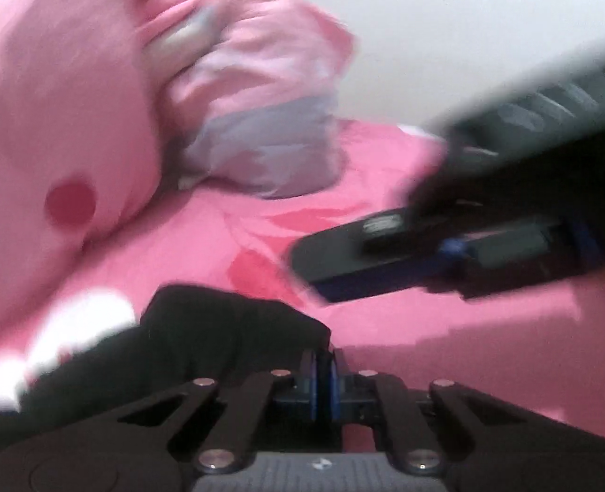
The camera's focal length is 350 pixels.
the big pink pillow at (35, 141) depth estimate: 0.193 m
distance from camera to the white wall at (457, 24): 0.788 m
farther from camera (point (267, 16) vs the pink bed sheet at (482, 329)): Point (267, 16)
